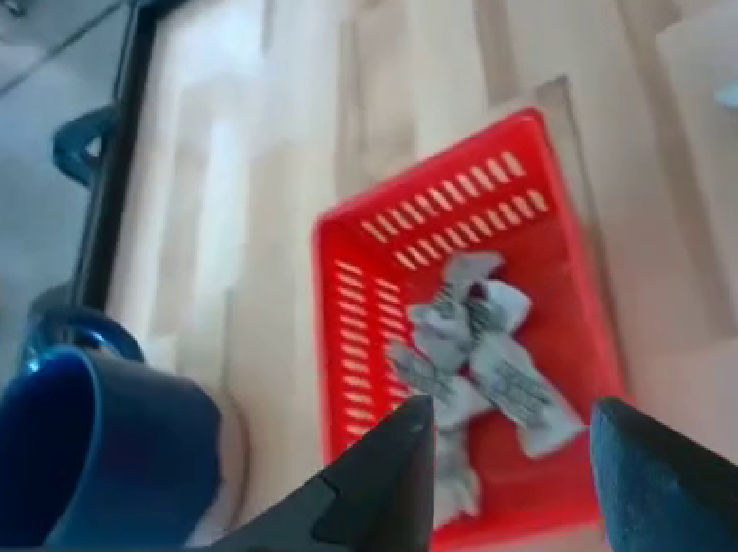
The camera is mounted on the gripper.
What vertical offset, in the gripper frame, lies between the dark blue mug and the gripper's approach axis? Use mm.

89 mm down

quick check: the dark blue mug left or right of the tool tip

left

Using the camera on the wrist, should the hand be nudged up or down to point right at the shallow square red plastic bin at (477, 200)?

up

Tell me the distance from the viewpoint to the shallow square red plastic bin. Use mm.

~266 mm

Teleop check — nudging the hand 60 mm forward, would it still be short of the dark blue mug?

yes

